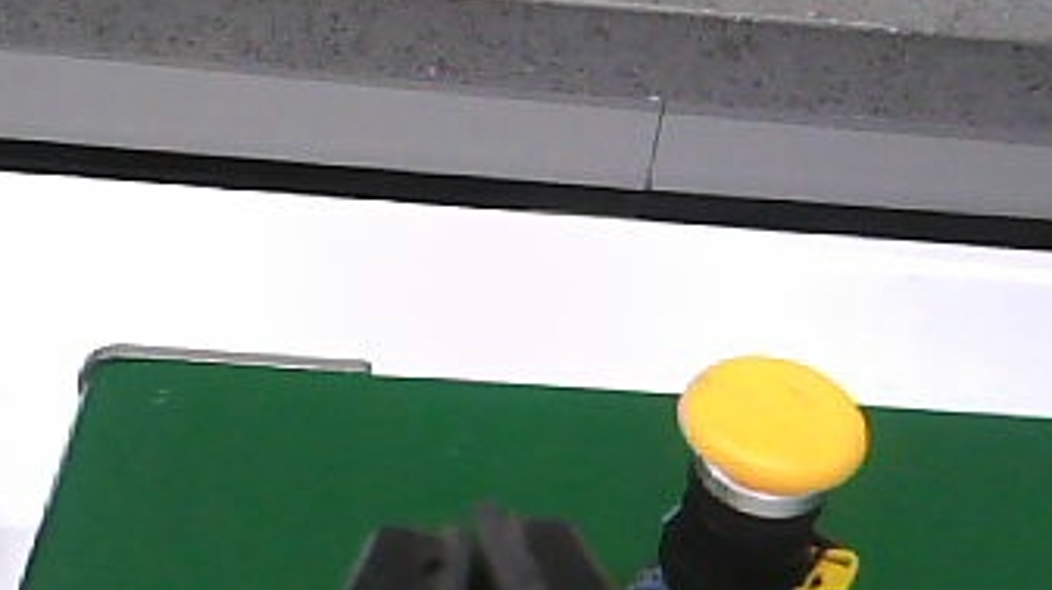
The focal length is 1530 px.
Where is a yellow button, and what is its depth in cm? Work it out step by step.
Position in the image: (766, 419)
Opposite edges: (700, 376), (850, 477)
Span in pixels = sqrt((850 - 700)^2 + (477 - 376)^2) = 181 px
Actual span: about 3.6 cm
Depth = focal length * actual span / span in pixels = 1530 * 3.6 / 181 = 30.4 cm
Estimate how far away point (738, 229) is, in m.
0.613
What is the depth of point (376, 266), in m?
0.576
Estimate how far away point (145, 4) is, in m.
0.561
